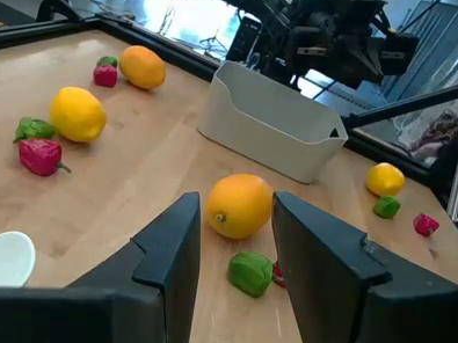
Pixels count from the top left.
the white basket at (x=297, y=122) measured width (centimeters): 18
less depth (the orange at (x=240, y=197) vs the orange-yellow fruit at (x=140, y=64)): orange
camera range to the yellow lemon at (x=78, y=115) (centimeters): 36
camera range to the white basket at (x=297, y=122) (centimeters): 60
